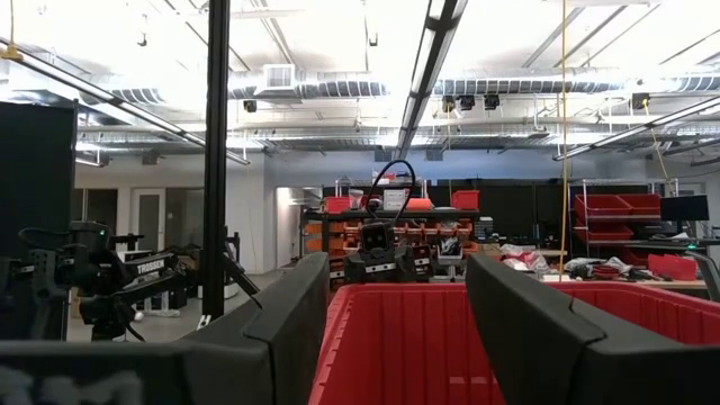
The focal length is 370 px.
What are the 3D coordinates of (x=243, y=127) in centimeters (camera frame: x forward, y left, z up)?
(538.9, 173.1, 116.0)

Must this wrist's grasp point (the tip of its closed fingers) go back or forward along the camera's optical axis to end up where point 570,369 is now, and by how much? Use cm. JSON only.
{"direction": "back", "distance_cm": 4.7}

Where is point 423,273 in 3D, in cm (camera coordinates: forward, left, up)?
(63.7, -10.8, -11.7)

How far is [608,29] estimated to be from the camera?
3.506m

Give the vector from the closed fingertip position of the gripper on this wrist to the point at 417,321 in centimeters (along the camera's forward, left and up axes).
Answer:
(43.6, -7.3, -15.1)

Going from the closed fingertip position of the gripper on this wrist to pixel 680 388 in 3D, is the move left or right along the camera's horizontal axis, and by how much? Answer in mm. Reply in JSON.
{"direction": "right", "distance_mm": 27}

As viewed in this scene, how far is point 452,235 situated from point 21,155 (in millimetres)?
2354

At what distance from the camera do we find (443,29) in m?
2.242

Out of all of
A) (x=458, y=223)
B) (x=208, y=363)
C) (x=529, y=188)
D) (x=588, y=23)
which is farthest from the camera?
(x=529, y=188)

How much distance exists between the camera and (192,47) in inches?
150.29

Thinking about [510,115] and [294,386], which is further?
[510,115]

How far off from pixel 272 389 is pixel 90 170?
7182mm

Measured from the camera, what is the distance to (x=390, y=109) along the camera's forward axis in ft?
16.791

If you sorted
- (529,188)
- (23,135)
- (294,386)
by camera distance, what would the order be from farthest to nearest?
(529,188) > (23,135) > (294,386)

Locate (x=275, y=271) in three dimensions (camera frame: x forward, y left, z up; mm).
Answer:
(5781, 1358, -1024)

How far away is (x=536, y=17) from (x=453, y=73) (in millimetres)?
921

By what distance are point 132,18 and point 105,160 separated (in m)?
3.293

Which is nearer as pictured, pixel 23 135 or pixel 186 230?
pixel 23 135

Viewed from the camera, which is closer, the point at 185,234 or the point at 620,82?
the point at 620,82

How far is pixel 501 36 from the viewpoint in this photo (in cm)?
360.2

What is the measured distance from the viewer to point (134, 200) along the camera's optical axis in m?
5.733

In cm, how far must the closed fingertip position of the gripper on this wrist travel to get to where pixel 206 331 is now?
6.0

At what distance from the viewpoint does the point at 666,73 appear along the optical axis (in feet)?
12.608

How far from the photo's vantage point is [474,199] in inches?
93.44

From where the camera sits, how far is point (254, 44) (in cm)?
383.1

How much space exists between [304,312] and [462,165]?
573.6 cm

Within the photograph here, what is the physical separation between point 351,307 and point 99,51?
470.0 cm
